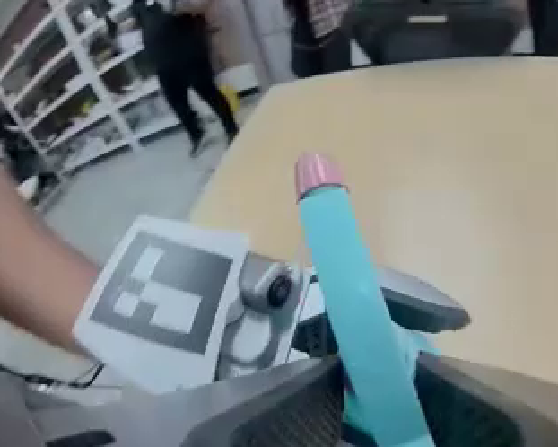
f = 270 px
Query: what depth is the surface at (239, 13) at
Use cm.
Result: The depth is 208.7 centimeters.
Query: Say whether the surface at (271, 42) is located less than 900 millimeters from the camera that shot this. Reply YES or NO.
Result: NO
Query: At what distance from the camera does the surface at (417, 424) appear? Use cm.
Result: That's 9.0 centimeters.
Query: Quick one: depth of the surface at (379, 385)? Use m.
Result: Approximately 0.085 meters.
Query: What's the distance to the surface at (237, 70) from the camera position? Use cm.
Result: 298.7 centimeters from the camera.
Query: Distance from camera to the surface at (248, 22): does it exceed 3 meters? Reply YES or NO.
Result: NO
